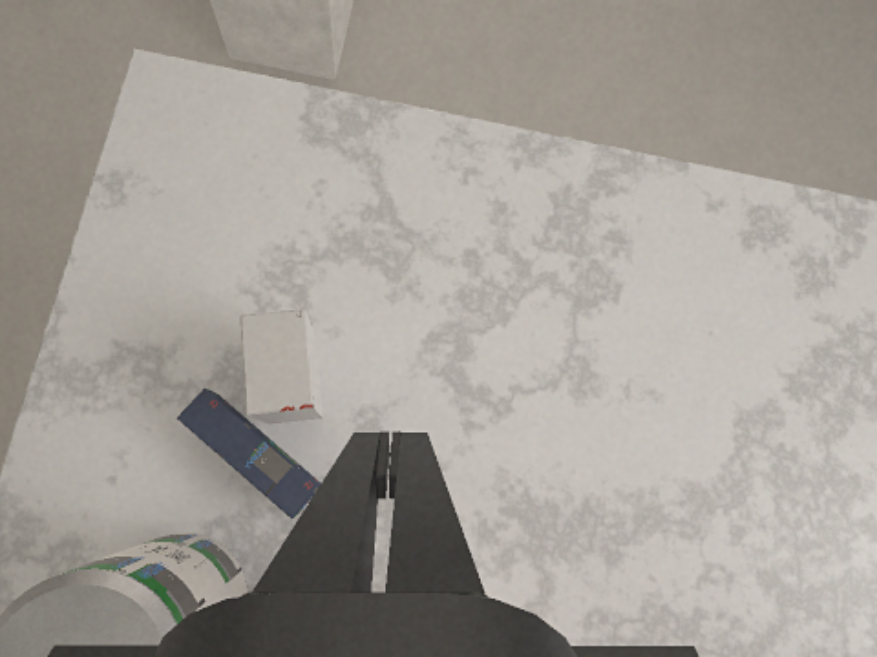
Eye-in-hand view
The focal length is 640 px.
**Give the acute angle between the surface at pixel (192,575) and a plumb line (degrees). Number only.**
0

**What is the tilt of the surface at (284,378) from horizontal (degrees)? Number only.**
0

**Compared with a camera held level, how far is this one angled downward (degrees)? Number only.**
76

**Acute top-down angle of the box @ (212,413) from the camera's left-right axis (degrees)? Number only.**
39

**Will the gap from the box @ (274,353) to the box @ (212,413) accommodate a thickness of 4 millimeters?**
Yes

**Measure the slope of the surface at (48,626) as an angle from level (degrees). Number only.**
0

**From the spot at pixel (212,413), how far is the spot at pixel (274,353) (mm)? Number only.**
56

